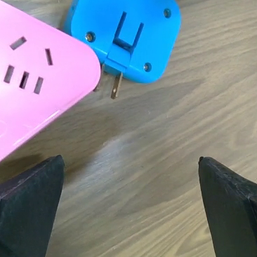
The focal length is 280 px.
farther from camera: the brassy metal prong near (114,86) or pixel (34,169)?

The brassy metal prong near (114,86).

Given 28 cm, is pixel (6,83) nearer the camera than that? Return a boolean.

True

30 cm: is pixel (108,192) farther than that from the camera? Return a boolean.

False

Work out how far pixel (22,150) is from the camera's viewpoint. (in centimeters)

15.8 cm.

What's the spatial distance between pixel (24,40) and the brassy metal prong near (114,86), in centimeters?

It comes to 6.4 cm.

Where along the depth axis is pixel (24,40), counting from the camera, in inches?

Estimated at 4.7 in.

